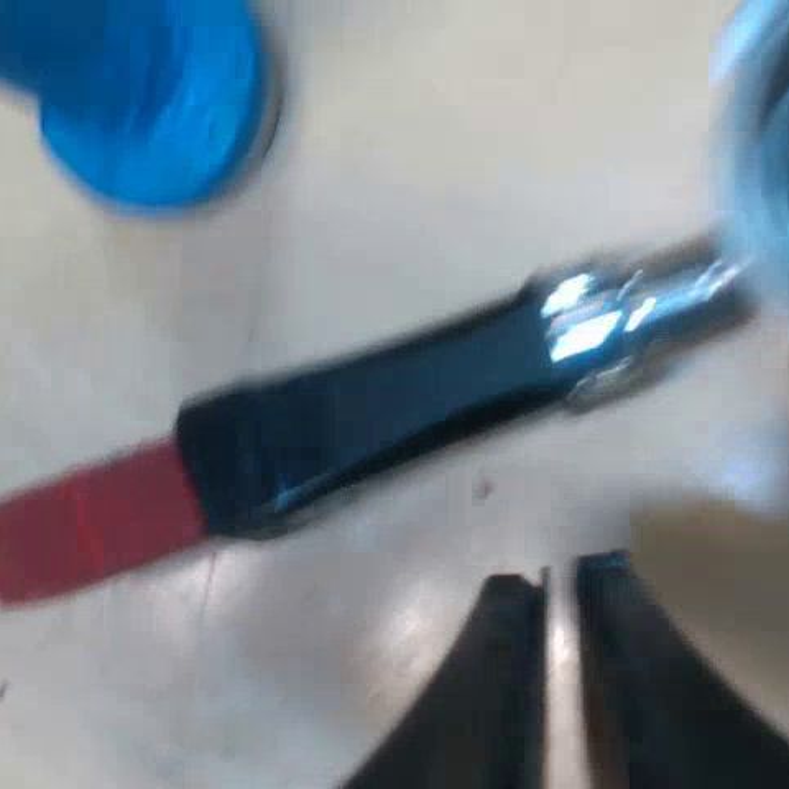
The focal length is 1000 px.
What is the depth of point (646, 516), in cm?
18.6
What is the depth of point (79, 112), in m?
0.178
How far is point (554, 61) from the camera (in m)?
0.189
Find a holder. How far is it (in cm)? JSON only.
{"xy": [377, 411], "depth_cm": 17.4}
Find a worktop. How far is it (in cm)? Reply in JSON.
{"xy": [492, 214], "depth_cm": 19.3}
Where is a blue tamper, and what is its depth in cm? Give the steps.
Pixel: (147, 99)
Edges: (38, 106), (280, 106)
Apparent size = 280 - 38 = 242 px
Real size ≈ 4.5 cm
Distance from the camera = focal length * real size / apparent size = 1000 * 4.5 / 242 = 18.6 cm
